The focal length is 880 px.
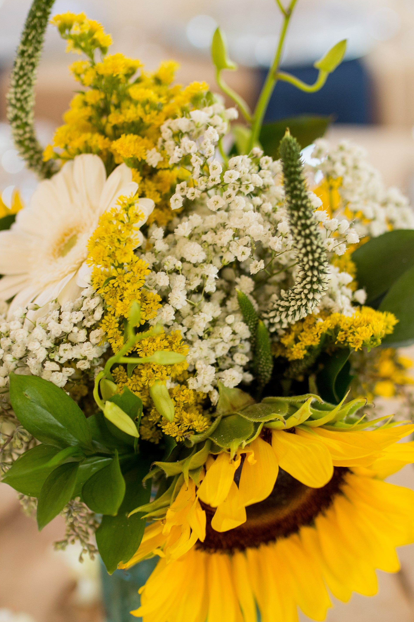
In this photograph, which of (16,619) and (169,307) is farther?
(16,619)

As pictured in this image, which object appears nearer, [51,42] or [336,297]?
[336,297]

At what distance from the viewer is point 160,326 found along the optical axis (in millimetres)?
471

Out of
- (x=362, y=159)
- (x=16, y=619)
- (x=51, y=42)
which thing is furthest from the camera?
(x=51, y=42)

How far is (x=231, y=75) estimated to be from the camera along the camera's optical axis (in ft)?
5.20

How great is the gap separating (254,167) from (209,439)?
0.16 metres

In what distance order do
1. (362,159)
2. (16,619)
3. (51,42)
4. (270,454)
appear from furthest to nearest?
(51,42)
(16,619)
(362,159)
(270,454)

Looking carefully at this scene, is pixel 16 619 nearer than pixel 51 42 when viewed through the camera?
Yes

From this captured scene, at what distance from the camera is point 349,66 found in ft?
5.34

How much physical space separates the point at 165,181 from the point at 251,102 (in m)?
1.06

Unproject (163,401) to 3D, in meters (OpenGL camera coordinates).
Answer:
(-0.02, -0.05, -0.45)

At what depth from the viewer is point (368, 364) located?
0.58m

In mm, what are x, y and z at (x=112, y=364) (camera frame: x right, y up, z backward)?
(-51, -29, -475)

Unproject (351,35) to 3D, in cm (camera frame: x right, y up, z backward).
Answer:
(27, 51, -167)

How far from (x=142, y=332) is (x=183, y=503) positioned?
95 mm

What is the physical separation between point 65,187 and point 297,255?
15 cm

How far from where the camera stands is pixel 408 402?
1.92ft

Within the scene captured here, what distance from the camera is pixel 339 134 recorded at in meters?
1.48

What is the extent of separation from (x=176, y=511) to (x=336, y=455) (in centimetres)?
9

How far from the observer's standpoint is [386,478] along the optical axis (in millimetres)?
770

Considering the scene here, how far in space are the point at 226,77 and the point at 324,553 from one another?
3.95ft

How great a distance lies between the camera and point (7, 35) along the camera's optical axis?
68.0 inches

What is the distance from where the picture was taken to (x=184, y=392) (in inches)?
19.0
